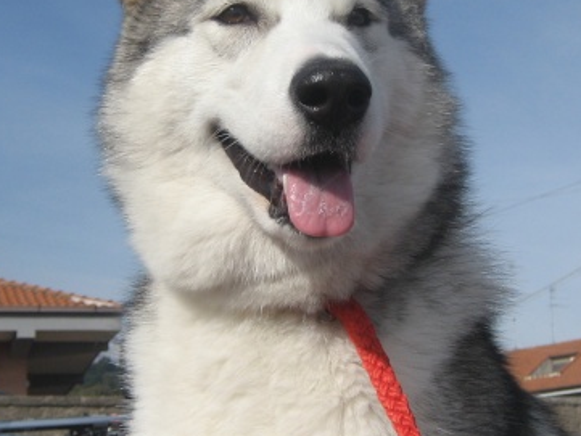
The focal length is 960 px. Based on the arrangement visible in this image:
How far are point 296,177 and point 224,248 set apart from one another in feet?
0.87

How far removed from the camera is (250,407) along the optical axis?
7.25 feet

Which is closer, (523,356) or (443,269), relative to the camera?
(443,269)

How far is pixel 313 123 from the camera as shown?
92.0 inches

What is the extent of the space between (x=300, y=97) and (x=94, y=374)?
4049 centimetres

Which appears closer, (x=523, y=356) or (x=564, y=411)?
(x=564, y=411)

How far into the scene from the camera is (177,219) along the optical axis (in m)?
2.57

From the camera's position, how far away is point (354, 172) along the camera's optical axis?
245cm

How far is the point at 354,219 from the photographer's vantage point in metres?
2.38

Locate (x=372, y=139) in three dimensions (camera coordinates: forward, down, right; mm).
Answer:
(2427, -197, 206)

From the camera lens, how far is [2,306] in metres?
22.0

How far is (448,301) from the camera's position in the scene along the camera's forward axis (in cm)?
246

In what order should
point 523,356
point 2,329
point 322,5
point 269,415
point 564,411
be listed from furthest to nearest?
point 523,356, point 2,329, point 564,411, point 322,5, point 269,415

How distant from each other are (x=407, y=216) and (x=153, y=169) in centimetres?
71

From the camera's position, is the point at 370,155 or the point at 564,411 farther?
the point at 564,411

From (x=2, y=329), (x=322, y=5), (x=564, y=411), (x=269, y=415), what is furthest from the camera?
(x=2, y=329)

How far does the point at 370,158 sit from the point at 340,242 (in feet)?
0.80

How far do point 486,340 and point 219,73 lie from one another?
1002 millimetres

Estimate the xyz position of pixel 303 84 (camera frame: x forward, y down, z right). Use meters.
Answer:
(2.32, -0.32, 0.03)

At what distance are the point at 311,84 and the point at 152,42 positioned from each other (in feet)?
2.41

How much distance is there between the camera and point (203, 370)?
2320mm

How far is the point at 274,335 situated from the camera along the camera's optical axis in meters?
2.34

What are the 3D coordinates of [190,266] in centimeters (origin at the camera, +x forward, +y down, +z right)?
(250, 13, -26)
